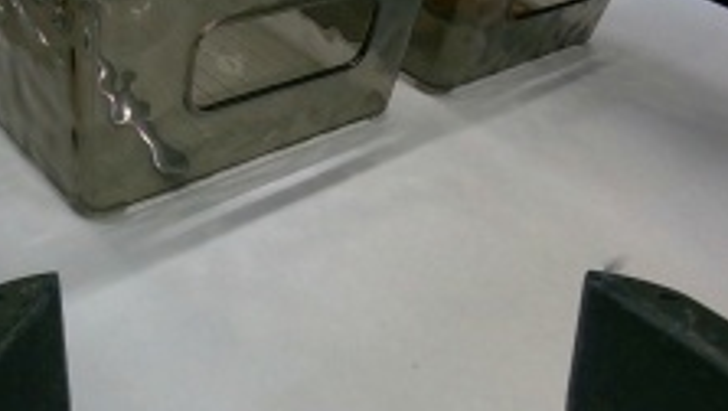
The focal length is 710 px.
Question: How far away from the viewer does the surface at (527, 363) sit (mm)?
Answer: Depth: 220 millimeters.

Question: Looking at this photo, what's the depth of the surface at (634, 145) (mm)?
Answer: 351 millimeters from the camera.

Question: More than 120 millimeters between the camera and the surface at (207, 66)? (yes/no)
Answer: Yes.

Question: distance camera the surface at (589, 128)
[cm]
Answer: Approximately 35.4 centimeters.

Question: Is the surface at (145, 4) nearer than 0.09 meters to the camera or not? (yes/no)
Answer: No.

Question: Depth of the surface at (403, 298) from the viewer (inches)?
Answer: The depth is 9.0 inches.

